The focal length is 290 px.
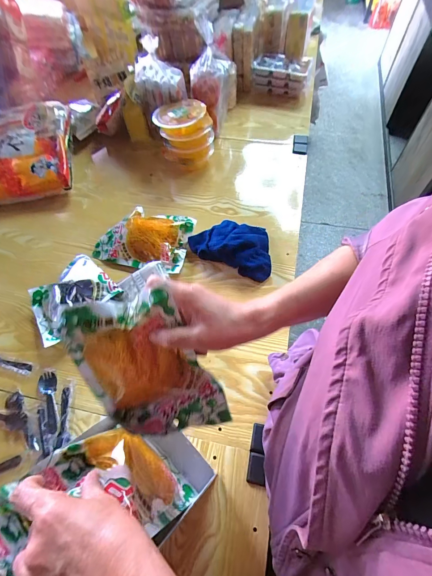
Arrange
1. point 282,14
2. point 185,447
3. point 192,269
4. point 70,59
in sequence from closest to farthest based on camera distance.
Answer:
1. point 185,447
2. point 192,269
3. point 282,14
4. point 70,59

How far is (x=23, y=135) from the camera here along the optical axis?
0.806m

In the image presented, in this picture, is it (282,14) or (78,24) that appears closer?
(282,14)

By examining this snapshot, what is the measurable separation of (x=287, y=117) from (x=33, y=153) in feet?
2.545

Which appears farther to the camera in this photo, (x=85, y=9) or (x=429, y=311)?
(x=85, y=9)

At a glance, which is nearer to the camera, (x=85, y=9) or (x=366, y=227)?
(x=85, y=9)

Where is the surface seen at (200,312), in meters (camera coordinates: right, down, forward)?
(-0.016, 0.025, 0.297)

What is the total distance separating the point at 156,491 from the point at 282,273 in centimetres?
45.0

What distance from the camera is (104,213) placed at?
30.57 inches

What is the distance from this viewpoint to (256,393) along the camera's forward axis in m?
0.509

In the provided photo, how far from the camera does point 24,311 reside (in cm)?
61.5

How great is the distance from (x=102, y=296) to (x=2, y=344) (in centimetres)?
22.3

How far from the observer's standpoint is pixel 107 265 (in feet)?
2.193

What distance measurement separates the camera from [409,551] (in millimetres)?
134

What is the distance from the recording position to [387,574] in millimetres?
137

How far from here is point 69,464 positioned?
327mm

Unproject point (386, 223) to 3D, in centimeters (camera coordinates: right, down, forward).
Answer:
(16.6, -6.2, 28.3)

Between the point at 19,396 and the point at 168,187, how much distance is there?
0.589 m

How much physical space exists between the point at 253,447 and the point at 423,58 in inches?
94.67

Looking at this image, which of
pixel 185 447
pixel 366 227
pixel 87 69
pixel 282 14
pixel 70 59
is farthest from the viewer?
pixel 366 227

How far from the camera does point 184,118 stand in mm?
770

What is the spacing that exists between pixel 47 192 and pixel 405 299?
85.5 cm

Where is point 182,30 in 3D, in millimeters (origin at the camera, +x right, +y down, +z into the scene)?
(-101, -784, 884)
